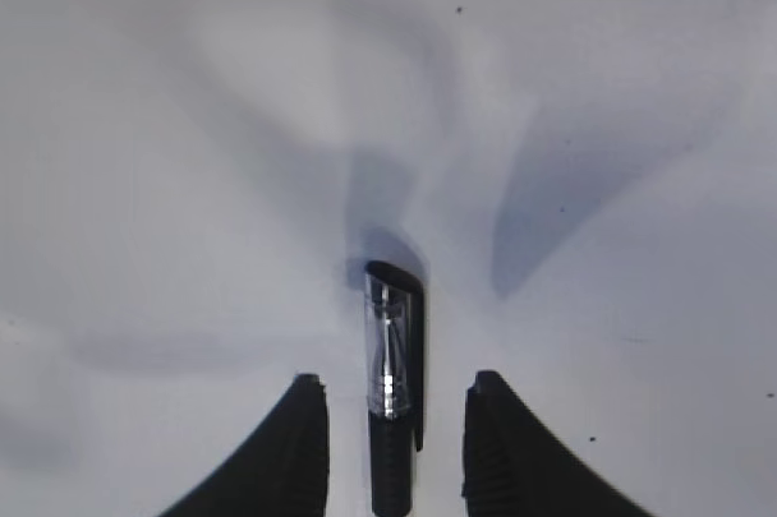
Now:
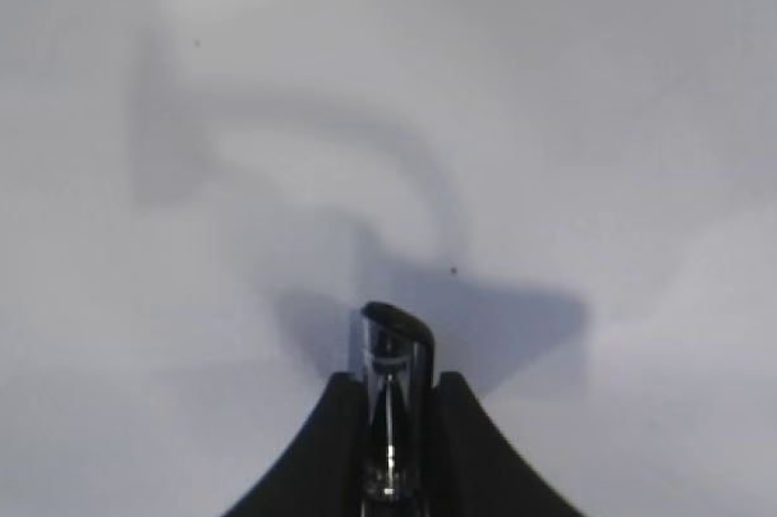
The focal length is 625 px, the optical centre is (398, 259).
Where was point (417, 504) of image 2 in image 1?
on the gripper
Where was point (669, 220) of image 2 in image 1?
out of view
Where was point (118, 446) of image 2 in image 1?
[172, 231]
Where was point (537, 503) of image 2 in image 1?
on the gripper
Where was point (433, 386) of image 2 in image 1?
on the gripper
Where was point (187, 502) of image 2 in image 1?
[245, 277]
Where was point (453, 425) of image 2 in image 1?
on the gripper
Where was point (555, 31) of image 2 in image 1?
out of view
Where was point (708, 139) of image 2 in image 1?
out of view
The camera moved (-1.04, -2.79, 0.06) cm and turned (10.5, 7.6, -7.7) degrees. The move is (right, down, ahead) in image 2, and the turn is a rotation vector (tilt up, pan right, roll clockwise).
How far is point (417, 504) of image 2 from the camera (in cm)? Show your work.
Same point in image 1: it moves with the camera, so can't triangulate
Estimated depth ≈ 11.1 cm
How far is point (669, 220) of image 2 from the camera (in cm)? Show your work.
Same point in image 1: out of view, so can't triangulate
Estimated depth ≈ 12.3 cm
